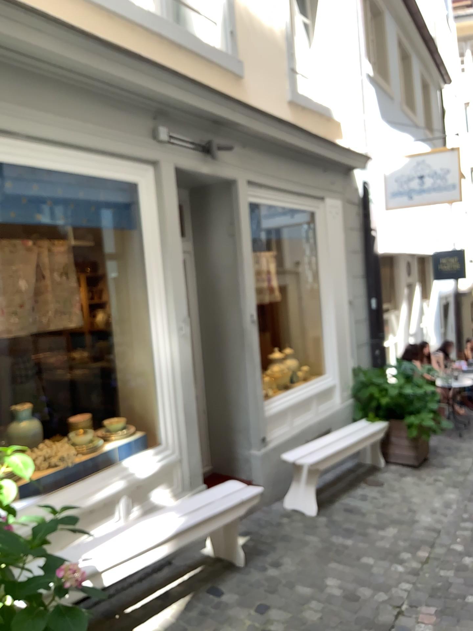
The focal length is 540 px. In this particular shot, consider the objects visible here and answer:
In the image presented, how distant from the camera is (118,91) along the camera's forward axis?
3215 millimetres

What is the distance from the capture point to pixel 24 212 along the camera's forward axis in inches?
116

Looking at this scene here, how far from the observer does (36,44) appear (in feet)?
8.50

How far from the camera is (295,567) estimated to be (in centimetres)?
338

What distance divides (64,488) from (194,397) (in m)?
1.77

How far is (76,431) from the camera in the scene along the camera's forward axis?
3.49 meters

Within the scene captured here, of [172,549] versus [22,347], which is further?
[22,347]

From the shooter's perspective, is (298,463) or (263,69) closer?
(298,463)

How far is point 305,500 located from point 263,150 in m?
2.98

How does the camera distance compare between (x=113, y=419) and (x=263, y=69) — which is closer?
(x=113, y=419)

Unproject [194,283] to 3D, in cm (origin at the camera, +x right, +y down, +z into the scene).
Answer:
(-37, -26, 469)

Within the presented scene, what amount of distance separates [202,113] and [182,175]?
0.45 m

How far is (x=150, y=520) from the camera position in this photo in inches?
118

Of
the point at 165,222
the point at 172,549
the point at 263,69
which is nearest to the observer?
the point at 172,549

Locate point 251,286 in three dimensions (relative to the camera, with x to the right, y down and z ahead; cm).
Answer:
(11, -23, 444)

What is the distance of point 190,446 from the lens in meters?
3.83

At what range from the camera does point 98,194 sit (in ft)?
11.1

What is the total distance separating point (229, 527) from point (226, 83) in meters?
3.18

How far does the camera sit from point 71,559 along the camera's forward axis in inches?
89.3

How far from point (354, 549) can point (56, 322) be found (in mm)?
2503

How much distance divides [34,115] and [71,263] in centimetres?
103

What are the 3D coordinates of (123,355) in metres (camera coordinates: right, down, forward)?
(-0.82, 0.29, 3.83)

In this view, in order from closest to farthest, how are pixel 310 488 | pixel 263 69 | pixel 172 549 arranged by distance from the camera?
pixel 172 549 < pixel 310 488 < pixel 263 69
